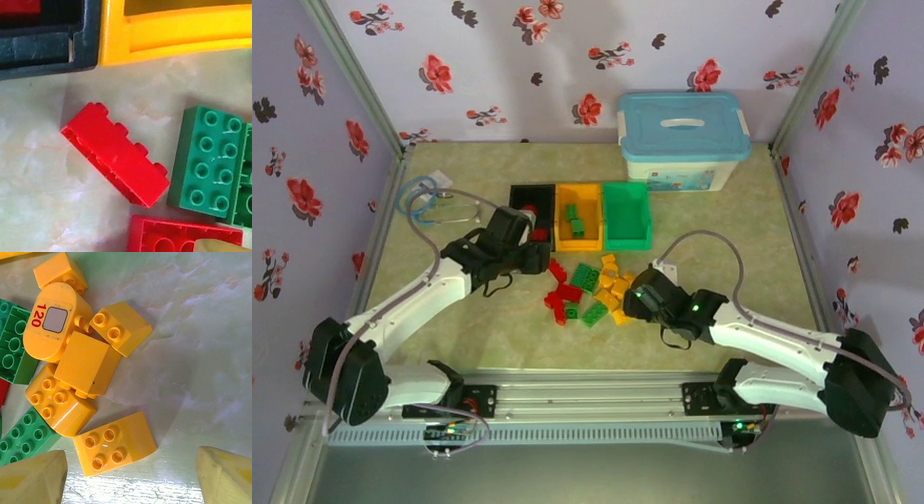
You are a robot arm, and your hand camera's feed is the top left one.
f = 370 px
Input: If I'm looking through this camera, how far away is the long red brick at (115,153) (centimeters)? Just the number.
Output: 20.2
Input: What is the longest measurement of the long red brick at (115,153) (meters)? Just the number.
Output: 0.064
